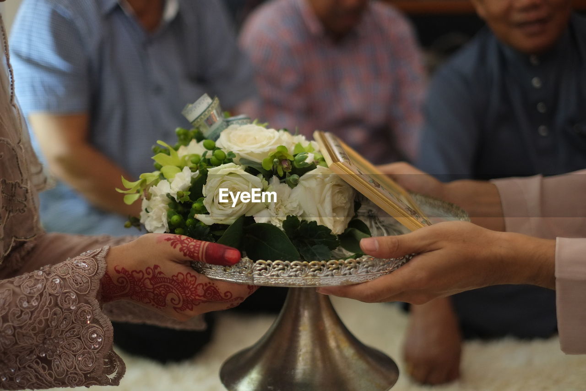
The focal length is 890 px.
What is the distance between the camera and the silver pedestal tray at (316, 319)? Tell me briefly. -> Close to 92.9 cm.
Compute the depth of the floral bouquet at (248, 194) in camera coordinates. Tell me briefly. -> The floral bouquet at (248, 194) sits about 83.6 cm away.
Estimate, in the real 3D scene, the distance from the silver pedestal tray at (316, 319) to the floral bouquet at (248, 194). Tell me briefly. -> Roughly 17.3 cm in a straight line.
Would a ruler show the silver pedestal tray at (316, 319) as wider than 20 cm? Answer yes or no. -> Yes
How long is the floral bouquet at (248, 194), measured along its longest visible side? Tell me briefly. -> Around 23.5 cm long.
